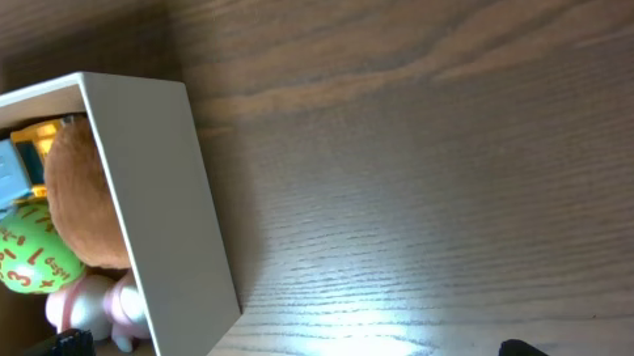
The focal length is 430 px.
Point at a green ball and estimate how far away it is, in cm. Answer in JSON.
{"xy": [36, 265], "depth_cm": 29.6}
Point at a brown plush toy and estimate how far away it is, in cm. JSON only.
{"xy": [81, 207], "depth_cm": 25.2}
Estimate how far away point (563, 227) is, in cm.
26.1
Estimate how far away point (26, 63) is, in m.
0.345
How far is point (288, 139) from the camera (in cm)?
29.8
